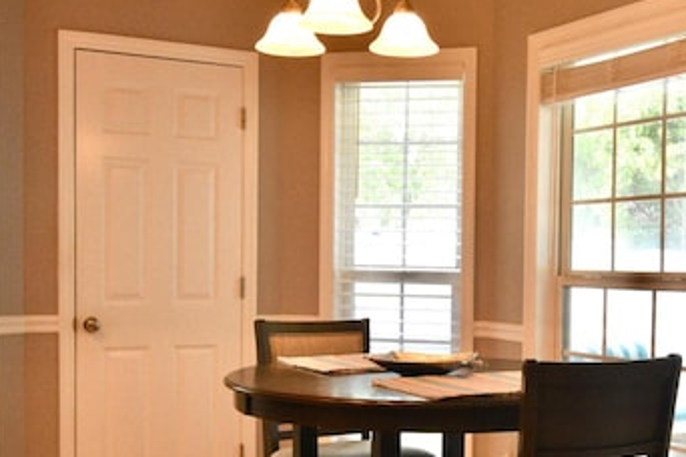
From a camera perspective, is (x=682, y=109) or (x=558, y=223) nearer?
(x=682, y=109)

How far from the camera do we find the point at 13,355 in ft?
13.2

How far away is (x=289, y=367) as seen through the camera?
2.97m

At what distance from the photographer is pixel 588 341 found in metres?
3.71

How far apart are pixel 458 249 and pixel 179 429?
142 cm

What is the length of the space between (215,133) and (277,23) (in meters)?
1.71

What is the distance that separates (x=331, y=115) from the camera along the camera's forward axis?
14.9ft

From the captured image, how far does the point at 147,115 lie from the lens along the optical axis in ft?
14.2

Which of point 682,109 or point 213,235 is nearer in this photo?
point 682,109

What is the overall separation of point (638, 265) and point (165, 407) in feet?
6.84

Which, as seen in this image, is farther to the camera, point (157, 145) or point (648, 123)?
point (157, 145)

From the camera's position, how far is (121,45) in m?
4.28

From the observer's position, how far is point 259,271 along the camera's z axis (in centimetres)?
450

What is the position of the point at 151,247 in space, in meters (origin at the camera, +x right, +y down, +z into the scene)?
(-0.80, 0.08, 4.32)

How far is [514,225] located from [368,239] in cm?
73

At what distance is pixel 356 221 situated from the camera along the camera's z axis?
452 centimetres

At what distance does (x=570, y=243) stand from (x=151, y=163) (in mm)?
1772

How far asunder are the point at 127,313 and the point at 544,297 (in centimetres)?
172

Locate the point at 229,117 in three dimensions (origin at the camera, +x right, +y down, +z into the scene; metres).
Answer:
(-0.48, -0.48, 4.47)

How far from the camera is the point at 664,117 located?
336 centimetres

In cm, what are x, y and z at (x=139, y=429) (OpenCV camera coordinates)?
(-85, 85, 428)
